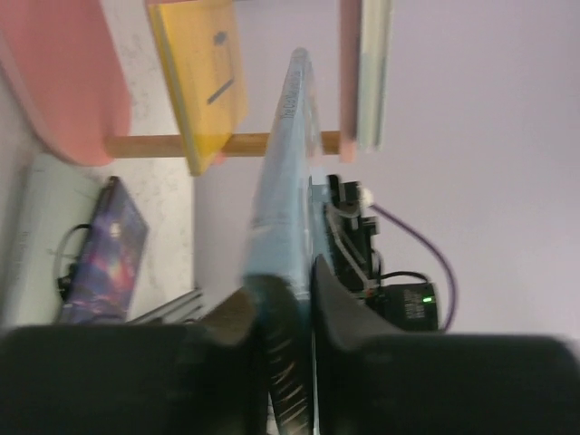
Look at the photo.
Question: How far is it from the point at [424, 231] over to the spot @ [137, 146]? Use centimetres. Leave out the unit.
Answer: 63.6

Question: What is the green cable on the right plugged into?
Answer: The cable on the right is purple, not green, and it runs to a white plug by the black device.

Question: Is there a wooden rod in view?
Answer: Yes, there is.

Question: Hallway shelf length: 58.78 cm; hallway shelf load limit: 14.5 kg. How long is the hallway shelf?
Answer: 58.78 cm

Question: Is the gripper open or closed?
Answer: Closed on a thin light blue object.

